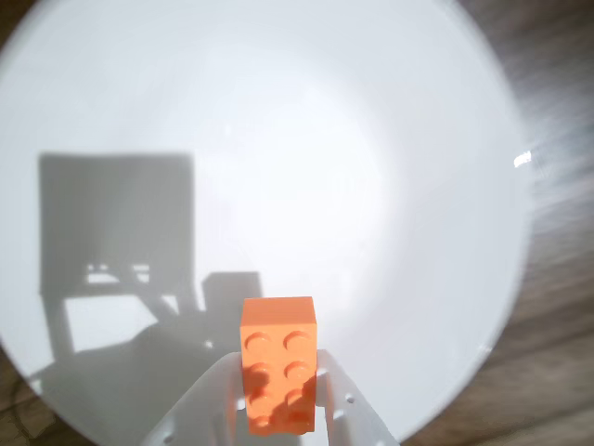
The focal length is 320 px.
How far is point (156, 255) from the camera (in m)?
0.132
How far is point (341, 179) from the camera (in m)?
0.125
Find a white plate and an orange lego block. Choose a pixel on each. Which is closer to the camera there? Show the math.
White plate: at (238, 149), depth ≈ 13.1 cm
Orange lego block: at (279, 325), depth ≈ 8.5 cm
Comparison: 8.5 < 13.1
Closer to the camera: orange lego block
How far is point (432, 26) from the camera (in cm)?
11.1
